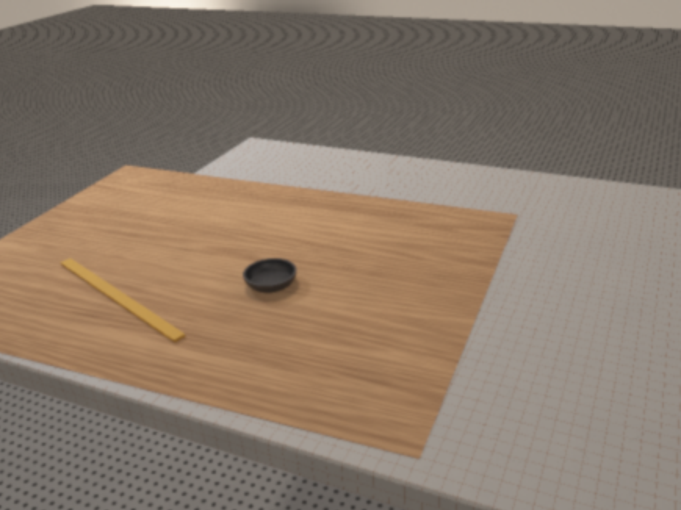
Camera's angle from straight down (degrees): 60
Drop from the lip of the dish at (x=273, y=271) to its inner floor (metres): 0.011
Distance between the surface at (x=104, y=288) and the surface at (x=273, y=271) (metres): 0.178
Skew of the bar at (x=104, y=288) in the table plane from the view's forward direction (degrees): 44
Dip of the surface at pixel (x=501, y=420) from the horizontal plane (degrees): 0
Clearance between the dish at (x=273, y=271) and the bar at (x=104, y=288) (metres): 0.088
